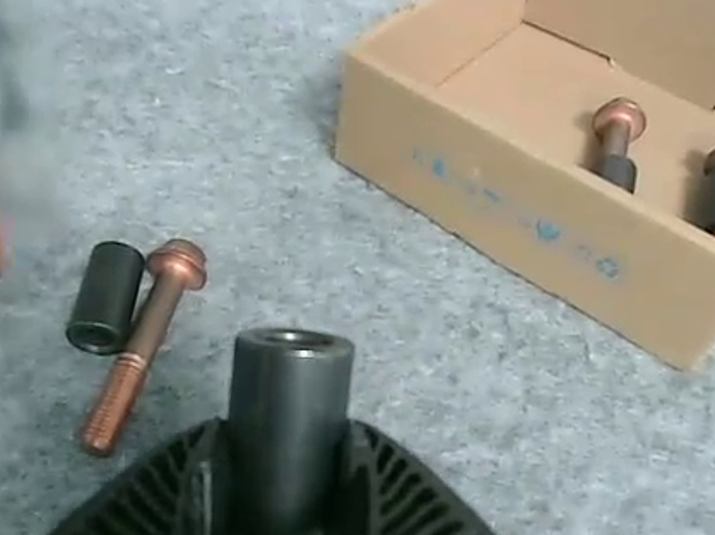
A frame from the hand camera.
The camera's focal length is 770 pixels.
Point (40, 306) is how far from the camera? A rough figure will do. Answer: 25 cm
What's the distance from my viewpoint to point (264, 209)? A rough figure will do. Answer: 29 cm
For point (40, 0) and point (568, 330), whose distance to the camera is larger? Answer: point (40, 0)
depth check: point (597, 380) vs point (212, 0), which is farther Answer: point (212, 0)
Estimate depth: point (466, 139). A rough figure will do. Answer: 26 cm
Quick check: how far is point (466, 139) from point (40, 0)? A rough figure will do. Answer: 23 cm
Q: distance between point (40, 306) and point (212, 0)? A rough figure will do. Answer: 20 cm
